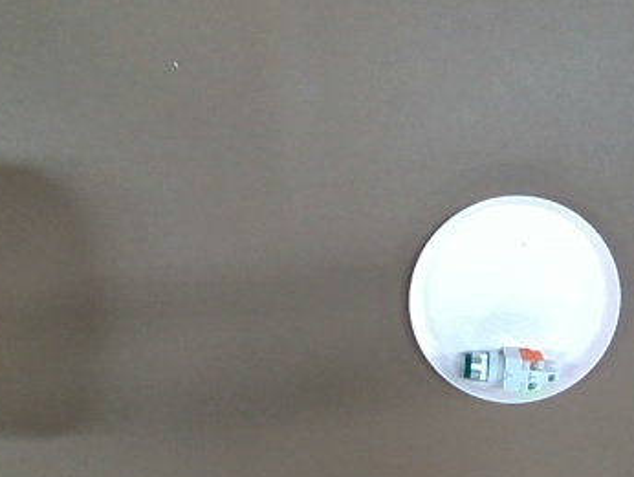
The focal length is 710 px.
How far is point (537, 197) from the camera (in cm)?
62.3
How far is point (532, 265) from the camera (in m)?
0.63
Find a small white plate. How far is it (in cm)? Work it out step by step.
Position in the image: (515, 270)
Edge pixels: (409, 299), (620, 299)
Apparent span = 620 - 409 = 211 px
True span ≈ 18.6 cm
Depth = focal length × true span / apparent span = 710 × 18.6 / 211 = 62.6 cm
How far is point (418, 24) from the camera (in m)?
0.60
